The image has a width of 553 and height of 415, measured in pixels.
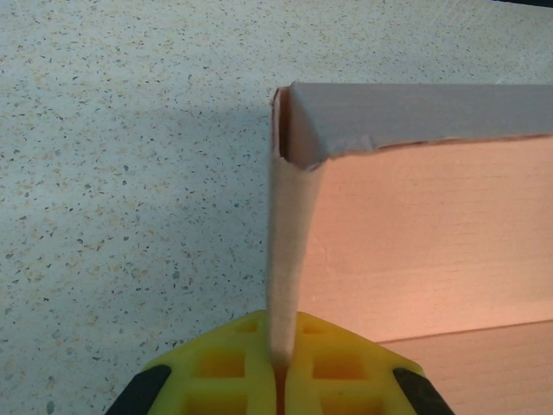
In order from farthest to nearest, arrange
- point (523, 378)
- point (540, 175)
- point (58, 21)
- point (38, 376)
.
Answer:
point (58, 21) → point (38, 376) → point (523, 378) → point (540, 175)

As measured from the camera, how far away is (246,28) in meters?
0.332

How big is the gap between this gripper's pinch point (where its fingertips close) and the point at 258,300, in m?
0.120

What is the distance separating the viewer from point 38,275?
0.613 ft

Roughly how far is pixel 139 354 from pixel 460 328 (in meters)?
0.157

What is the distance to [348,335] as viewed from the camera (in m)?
0.075

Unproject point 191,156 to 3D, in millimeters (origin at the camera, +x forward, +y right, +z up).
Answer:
(247, -62, 37)

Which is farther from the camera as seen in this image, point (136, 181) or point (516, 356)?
point (136, 181)

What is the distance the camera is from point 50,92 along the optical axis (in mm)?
245

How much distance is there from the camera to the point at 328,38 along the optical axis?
356 mm

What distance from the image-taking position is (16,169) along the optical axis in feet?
0.695

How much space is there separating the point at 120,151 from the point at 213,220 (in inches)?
3.25

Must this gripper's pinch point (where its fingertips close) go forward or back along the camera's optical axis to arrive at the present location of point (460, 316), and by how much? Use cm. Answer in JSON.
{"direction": "forward", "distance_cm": 3.0}

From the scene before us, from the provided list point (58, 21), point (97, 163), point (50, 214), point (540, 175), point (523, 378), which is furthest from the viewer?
point (58, 21)

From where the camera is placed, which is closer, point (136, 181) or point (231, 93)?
point (136, 181)

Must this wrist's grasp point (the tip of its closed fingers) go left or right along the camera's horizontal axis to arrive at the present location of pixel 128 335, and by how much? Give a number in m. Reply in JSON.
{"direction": "left", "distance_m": 0.083}

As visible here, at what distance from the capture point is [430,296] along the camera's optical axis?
0.379 feet

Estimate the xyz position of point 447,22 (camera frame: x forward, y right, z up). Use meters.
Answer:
(0.435, 0.223, 0.242)

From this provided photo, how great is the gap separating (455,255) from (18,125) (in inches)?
10.67

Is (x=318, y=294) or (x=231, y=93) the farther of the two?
(x=231, y=93)

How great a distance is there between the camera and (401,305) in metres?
0.117

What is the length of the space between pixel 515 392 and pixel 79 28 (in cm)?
37.2

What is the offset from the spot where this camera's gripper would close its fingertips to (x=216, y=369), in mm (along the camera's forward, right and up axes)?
(-22, -14, 0)

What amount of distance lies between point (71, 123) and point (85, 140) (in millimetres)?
18

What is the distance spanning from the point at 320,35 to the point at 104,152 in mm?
252

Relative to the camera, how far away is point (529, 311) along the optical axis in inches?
4.98

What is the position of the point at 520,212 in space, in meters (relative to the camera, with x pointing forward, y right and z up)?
(0.103, 0.075, -0.002)
